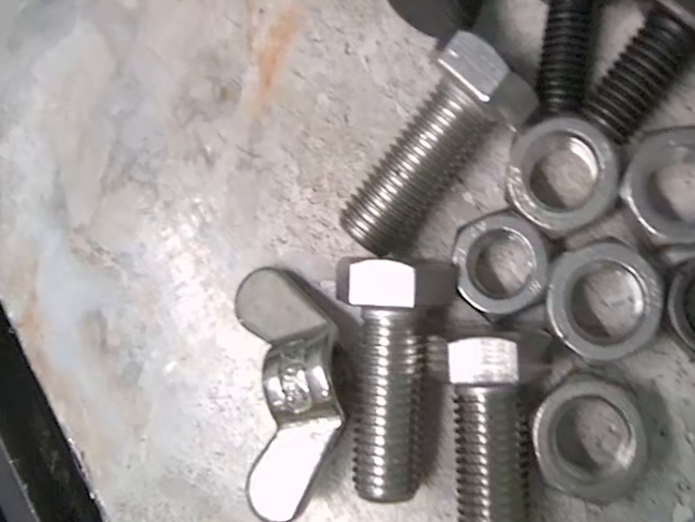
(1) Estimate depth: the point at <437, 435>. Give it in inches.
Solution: 6.6 in from the camera.
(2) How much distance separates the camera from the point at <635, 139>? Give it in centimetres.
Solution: Estimated at 16.1 cm.
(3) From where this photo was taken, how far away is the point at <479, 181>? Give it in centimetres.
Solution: Around 17.2 cm.
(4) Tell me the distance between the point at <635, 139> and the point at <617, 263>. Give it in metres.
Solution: I get 0.030 m.
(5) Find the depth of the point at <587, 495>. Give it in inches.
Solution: Somewhere near 5.8 in.
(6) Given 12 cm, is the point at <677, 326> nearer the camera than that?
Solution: no
